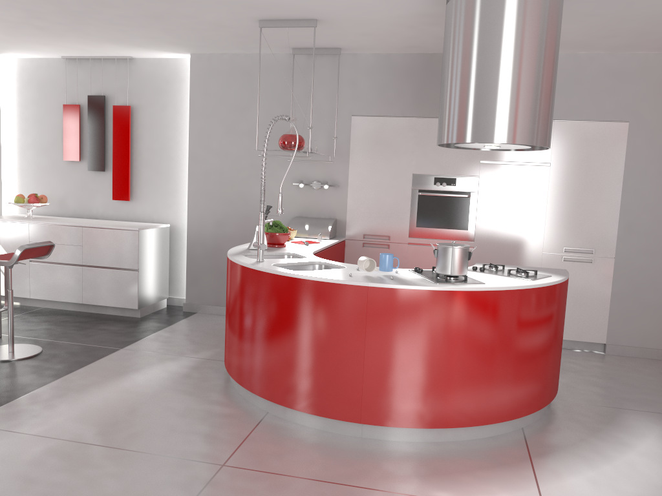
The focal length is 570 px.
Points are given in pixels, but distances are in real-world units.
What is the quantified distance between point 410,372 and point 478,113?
1446 mm

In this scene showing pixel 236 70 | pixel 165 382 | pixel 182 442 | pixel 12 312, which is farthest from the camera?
pixel 236 70

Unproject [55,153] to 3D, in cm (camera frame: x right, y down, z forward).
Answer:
(-304, -105, 633)

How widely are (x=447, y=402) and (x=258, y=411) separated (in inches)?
45.1

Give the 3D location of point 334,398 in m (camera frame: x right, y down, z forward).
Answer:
(0.02, 0.83, 3.17)

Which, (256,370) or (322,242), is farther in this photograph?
(322,242)

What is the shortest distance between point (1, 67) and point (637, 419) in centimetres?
695

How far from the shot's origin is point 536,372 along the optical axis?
3.38 metres

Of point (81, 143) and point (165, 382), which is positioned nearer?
point (165, 382)

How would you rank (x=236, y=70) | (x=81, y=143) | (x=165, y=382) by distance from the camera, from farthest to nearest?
(x=81, y=143)
(x=236, y=70)
(x=165, y=382)

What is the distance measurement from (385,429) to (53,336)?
10.3 feet

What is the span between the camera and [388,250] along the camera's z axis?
543cm

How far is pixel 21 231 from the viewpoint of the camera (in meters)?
5.73

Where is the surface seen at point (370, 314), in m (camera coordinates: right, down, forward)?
(0.21, 0.35, 3.07)

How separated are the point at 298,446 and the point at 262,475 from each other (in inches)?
13.7

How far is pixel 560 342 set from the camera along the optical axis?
143 inches

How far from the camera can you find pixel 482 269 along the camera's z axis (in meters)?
3.62

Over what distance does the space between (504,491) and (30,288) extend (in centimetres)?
499

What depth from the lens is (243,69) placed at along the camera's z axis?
18.2 ft

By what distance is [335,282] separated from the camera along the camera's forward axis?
3103 millimetres

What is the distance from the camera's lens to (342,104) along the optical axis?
5383mm

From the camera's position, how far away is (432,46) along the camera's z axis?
493 centimetres

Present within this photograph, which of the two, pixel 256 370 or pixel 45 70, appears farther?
pixel 45 70
